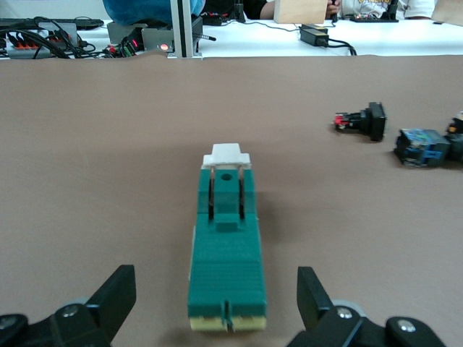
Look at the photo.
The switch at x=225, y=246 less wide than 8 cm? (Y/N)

Y

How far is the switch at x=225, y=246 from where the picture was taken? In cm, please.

That's 17.9 cm.

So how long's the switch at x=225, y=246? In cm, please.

It's about 14.1 cm long.

